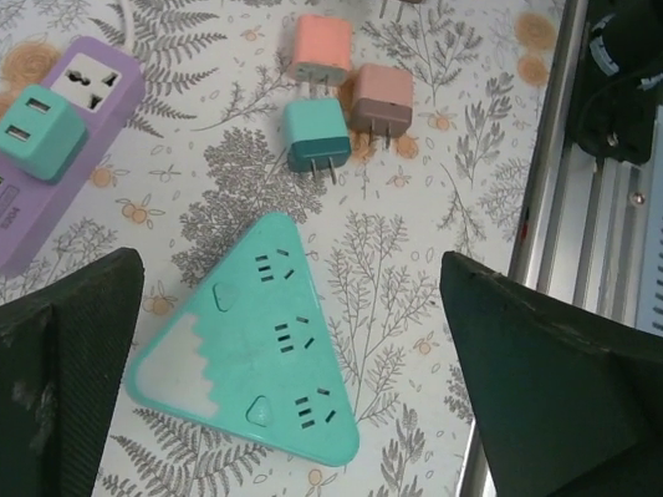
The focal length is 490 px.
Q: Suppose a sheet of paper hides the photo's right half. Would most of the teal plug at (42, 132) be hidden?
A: no
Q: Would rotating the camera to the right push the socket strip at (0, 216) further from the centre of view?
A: yes
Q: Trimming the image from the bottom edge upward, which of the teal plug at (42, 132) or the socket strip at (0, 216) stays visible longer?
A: the teal plug
